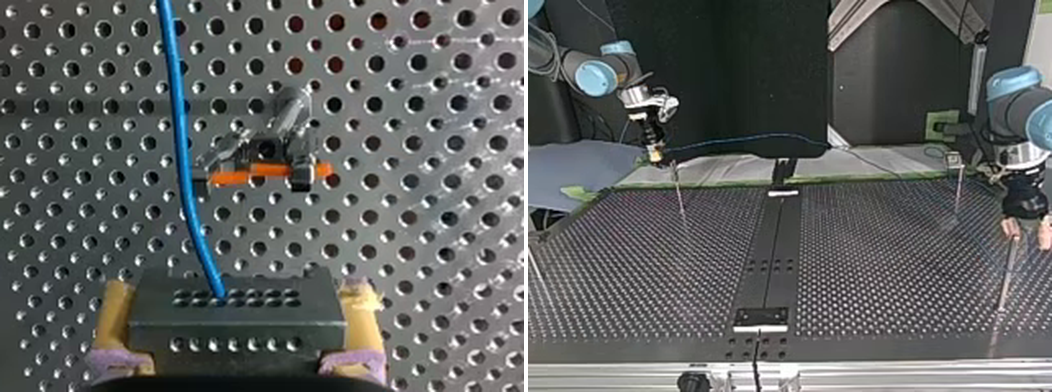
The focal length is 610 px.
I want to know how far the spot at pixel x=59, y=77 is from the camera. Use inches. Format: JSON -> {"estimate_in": 12.4}
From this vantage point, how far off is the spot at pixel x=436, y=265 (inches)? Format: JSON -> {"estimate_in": 13.0}
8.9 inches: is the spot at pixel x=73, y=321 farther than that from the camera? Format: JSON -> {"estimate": true}
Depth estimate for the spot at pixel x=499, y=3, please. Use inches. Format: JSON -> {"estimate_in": 10.9}
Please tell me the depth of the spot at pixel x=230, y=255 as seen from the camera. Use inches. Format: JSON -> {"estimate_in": 13.5}
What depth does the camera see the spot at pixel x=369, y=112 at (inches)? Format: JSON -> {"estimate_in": 12.1}
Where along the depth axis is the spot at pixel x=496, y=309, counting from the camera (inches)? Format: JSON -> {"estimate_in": 13.2}
